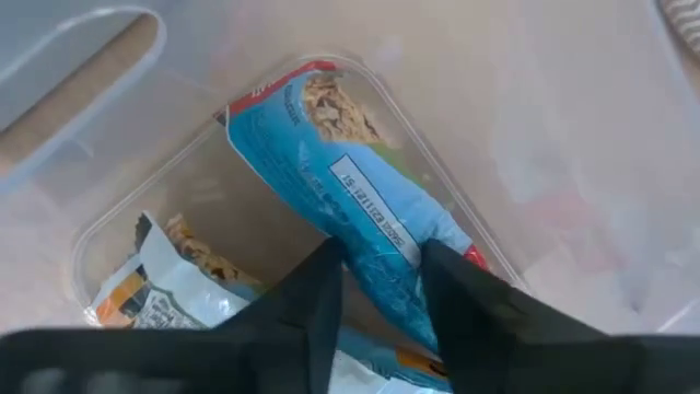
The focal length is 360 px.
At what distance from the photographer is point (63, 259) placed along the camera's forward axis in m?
0.111

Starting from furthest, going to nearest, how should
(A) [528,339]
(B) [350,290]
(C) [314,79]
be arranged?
(B) [350,290] → (C) [314,79] → (A) [528,339]

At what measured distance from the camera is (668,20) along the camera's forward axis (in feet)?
0.359

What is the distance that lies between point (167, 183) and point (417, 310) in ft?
0.270

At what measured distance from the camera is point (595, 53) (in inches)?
4.33

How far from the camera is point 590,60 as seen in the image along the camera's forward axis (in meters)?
0.110

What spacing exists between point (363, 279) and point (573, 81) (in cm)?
9.0

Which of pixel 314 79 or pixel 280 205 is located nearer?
pixel 314 79

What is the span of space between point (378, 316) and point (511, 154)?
6.7cm

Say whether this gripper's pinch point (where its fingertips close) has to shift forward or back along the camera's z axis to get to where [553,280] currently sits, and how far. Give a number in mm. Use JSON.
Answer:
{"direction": "forward", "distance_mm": 18}

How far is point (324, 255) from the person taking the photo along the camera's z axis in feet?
0.288

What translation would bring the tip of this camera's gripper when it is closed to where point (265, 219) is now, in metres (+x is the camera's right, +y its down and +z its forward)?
(-0.038, -0.011, 0.003)

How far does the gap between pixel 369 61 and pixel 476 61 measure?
33 millimetres

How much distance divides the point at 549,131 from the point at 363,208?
70 mm

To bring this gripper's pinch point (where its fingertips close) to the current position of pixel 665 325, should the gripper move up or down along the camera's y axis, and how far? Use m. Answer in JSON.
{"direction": "down", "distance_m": 0.031}

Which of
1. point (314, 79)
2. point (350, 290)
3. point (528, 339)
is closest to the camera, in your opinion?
point (528, 339)

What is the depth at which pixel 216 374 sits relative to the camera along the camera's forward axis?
0.115 ft

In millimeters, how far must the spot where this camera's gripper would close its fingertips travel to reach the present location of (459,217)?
30

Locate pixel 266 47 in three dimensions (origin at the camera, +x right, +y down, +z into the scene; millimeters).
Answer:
(-24, -43, 101)

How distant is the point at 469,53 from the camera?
0.350ft

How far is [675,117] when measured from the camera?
11.7cm

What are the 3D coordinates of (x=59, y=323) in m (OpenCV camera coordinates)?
(-0.095, 0.041, 0.115)

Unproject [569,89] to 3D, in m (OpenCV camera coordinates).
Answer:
(0.069, -0.034, 0.112)

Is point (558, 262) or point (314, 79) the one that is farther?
point (558, 262)

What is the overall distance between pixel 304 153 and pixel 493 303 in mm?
52

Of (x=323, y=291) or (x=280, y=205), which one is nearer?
(x=323, y=291)

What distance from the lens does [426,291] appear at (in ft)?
0.320
